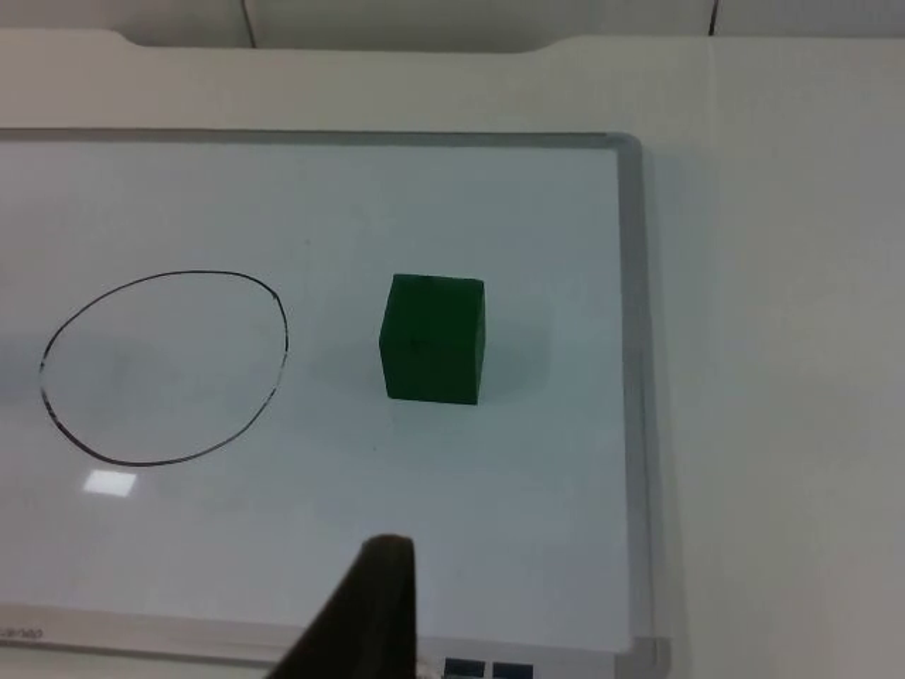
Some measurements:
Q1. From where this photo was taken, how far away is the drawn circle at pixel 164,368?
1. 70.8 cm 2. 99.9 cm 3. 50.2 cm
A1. 3

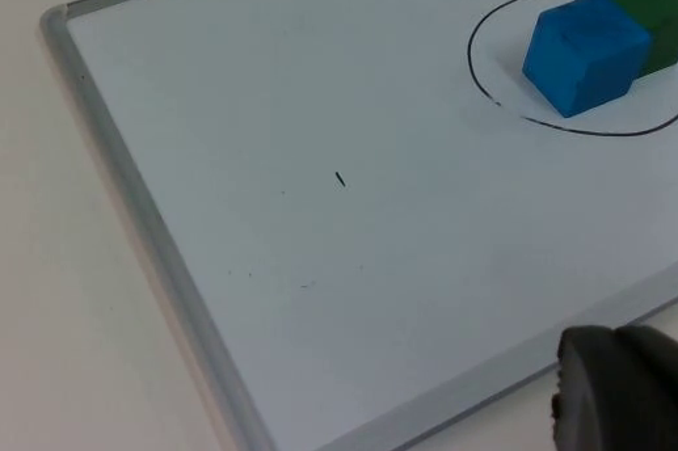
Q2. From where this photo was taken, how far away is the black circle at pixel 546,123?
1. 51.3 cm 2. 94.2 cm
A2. 1

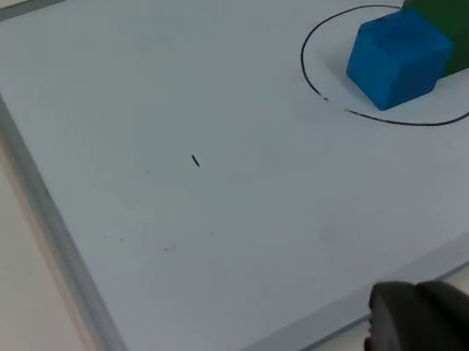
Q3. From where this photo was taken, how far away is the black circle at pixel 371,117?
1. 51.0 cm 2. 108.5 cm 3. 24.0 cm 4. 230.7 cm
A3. 1

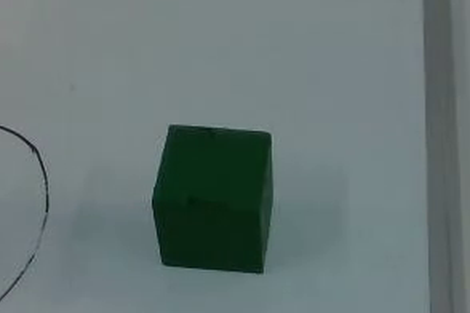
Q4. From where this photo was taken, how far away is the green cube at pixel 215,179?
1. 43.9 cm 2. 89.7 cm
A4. 1

